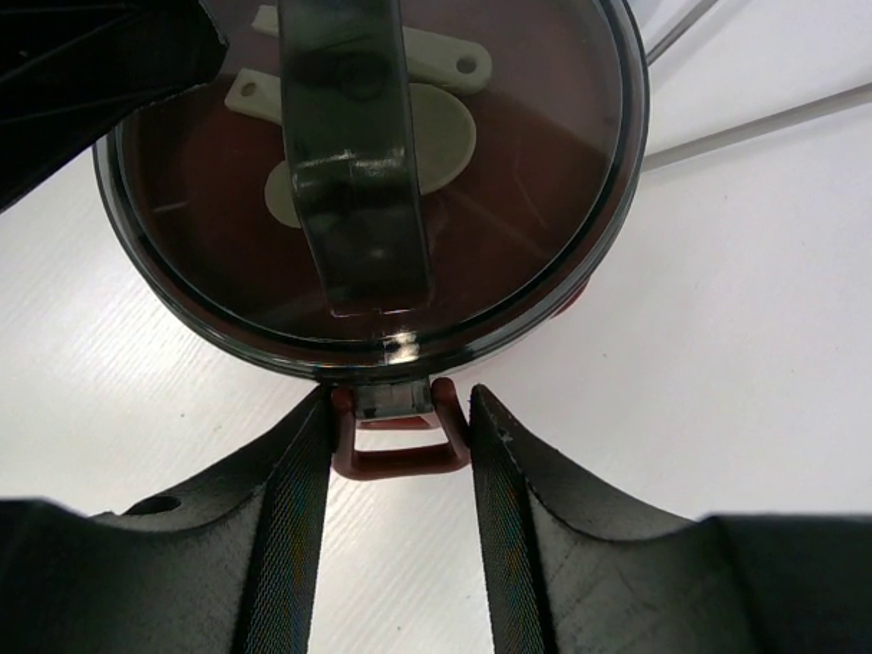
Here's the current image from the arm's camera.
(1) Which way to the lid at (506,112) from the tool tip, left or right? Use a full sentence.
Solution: To line up with the lid at (506,112), the gripper must shift right.
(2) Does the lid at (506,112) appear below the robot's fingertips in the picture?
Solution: No.
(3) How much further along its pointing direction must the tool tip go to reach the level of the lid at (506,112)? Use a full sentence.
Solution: To be level with the lid at (506,112), the gripper must still advance 5.9 centimetres.
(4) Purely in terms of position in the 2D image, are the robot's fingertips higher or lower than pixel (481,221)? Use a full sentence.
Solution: The robot's fingertips are lower in the 2D image.
